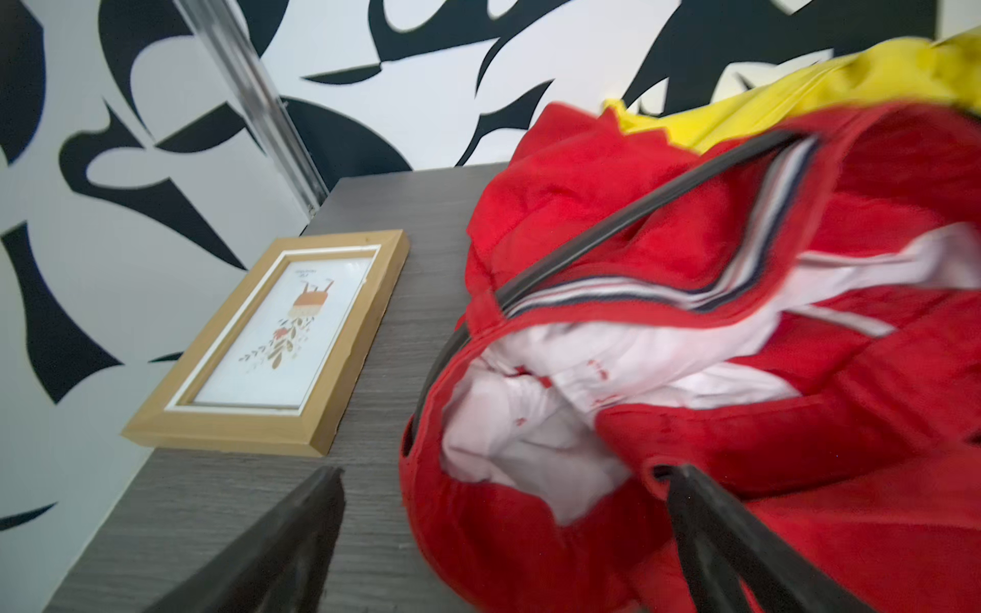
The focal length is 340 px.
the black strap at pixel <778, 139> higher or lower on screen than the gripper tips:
higher
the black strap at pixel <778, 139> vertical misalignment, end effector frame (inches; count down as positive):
-3.1
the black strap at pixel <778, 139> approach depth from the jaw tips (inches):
3.6
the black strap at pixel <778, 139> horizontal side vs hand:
right
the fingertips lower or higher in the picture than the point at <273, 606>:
higher
